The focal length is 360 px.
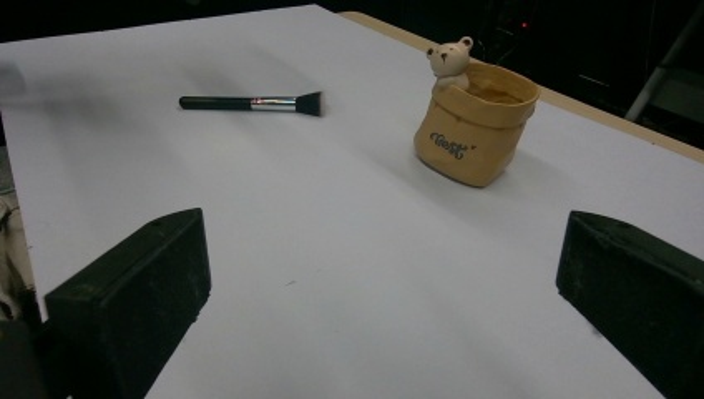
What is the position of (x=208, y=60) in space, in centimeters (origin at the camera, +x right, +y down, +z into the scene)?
(-18.4, -17.8, 46.3)

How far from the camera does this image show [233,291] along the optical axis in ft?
0.703

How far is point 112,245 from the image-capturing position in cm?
23.5

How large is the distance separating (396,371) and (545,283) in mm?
117

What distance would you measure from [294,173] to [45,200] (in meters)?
0.182

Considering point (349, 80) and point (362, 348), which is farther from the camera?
point (349, 80)

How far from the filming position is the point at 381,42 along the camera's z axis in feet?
1.824

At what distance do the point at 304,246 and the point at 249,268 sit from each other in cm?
3.8

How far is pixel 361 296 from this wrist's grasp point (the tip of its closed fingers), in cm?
11.7

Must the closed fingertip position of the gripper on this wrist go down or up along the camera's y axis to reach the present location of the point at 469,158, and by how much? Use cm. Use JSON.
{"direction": "up", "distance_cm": 3.8}

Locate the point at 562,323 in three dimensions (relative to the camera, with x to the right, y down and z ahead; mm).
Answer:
(124, 73, 211)

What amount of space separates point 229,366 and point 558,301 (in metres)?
0.195

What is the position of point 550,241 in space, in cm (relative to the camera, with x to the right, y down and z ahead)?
(14.4, 3.1, 25.9)

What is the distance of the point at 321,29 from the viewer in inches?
22.96

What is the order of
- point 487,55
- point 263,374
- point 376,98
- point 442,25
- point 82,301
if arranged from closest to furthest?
point 82,301 → point 263,374 → point 376,98 → point 442,25 → point 487,55

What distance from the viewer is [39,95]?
374 millimetres

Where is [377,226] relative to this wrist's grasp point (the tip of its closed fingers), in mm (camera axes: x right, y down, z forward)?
(10, 14, 148)

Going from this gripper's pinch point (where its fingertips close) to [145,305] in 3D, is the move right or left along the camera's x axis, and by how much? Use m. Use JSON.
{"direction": "left", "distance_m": 0.046}

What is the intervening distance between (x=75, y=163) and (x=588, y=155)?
18.13 inches

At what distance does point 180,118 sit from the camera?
35.5 cm

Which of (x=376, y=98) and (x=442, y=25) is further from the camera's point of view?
(x=442, y=25)

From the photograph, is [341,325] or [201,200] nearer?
[341,325]

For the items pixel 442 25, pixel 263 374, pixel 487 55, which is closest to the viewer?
pixel 263 374

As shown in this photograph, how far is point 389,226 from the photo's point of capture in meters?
0.261

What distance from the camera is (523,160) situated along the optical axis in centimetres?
33.6

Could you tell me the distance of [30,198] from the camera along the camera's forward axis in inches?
10.35
